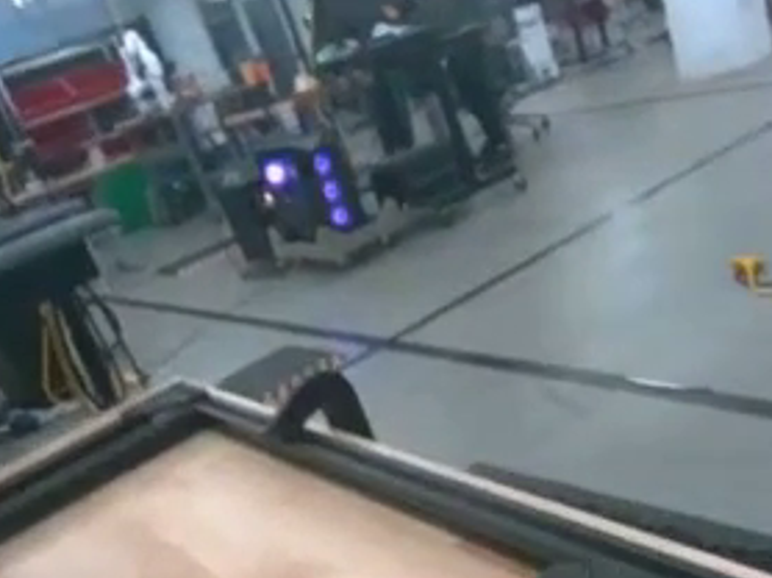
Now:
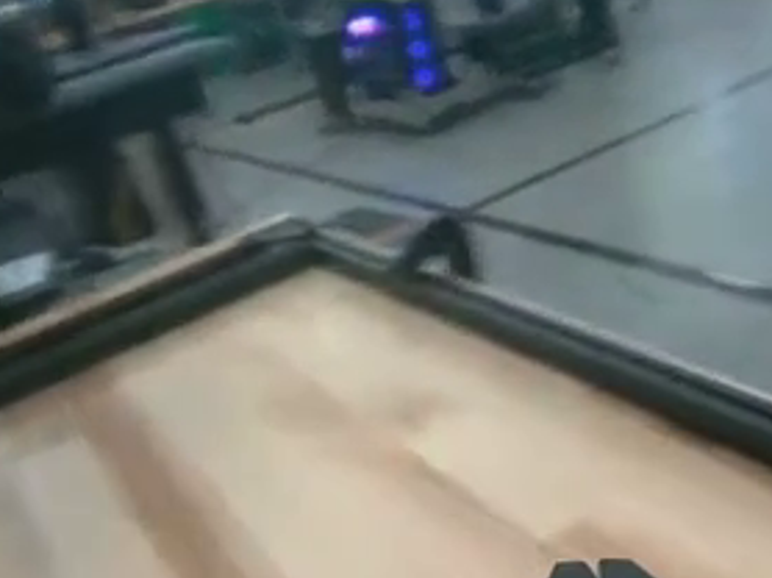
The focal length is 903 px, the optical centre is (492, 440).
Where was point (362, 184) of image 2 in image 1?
[286, 323]
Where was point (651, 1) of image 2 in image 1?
[549, 127]
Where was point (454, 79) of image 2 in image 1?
[368, 215]
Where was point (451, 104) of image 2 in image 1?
[367, 238]
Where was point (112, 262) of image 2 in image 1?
[36, 425]
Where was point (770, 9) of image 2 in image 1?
[661, 125]
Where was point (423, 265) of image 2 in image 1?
[306, 422]
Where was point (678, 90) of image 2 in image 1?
[584, 206]
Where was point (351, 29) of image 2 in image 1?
[267, 176]
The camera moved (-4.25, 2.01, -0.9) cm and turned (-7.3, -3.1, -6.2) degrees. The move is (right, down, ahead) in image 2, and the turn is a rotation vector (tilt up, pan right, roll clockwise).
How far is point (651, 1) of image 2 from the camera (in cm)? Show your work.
Same point in image 1: (549, 127)
Lens distortion: small
Corrected for the turn = (549, 127) rotated by (7.3, 3.1, 6.2) degrees = (645, 1)
Disparity in x = 645 - 651 = -6 px, too small to triangulate
Depth by eye ~ 533.9 cm
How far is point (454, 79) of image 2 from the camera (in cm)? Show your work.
Same point in image 1: (368, 215)
Lens distortion: small
Corrected for the turn = (368, 215) rotated by (7.3, 3.1, 6.2) degrees = (446, 80)
Disparity in x = 446 - 454 = -8 px, too small to triangulate
Depth by eye ~ 457.5 cm
